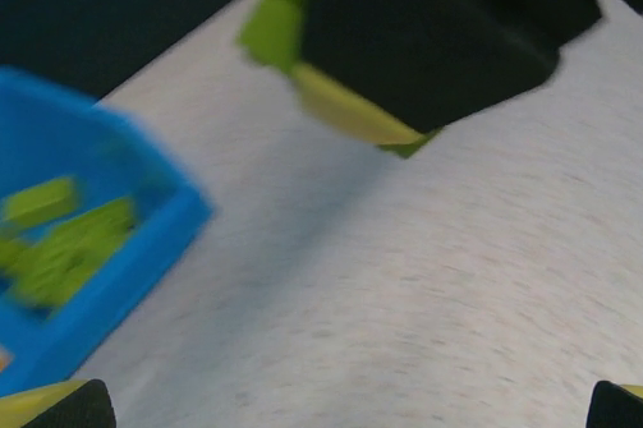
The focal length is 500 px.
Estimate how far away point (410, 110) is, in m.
0.119
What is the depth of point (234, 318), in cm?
36.0
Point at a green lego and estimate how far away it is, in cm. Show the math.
Pixel: (49, 201)
Edges: (32, 188), (45, 223)
Size in pixels = √((45 - 32)² + (223 - 188)²) = 37 px
Actual size ≈ 3.6 cm
Distance = focal length · actual size / size in pixels = 500 · 3.6 / 37 = 48.6 cm
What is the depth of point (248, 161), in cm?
46.3
